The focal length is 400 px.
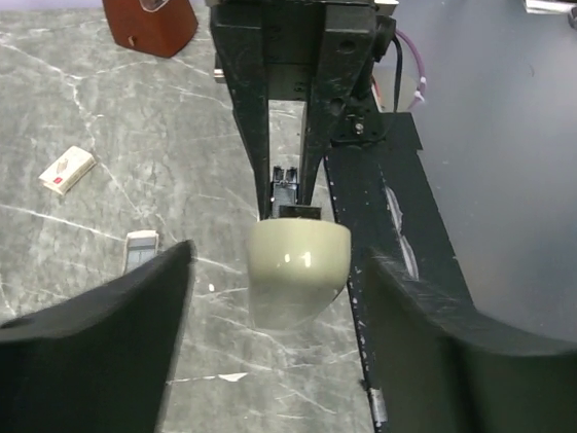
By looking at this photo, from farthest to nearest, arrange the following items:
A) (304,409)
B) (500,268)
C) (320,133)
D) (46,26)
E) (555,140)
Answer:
(46,26) > (555,140) > (500,268) > (304,409) > (320,133)

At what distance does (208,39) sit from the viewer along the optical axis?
614mm

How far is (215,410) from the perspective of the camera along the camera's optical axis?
342mm

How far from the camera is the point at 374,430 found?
338 mm

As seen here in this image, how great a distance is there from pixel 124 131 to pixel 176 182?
11.3cm

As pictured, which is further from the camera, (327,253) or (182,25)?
(182,25)

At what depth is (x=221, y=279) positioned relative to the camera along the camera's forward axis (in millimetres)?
405

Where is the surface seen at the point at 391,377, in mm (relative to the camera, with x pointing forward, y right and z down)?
(105, 27, 42)

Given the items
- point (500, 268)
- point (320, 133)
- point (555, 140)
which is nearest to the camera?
point (320, 133)

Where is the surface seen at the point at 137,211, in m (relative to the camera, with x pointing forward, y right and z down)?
(0.446, -0.167, -0.006)

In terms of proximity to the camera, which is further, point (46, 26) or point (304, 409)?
point (46, 26)

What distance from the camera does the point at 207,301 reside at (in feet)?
1.287

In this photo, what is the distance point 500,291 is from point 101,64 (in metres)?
0.594

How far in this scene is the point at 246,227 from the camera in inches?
17.18

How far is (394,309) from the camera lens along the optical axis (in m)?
0.100

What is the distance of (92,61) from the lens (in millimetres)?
582

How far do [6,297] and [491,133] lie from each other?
58.0 centimetres

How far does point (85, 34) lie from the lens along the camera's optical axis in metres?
0.616

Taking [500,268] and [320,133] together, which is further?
[500,268]

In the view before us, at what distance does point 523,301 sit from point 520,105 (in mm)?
294

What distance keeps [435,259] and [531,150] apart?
0.216 m

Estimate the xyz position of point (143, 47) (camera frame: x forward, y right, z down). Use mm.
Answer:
(584, -213, -248)

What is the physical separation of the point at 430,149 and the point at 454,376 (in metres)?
0.470
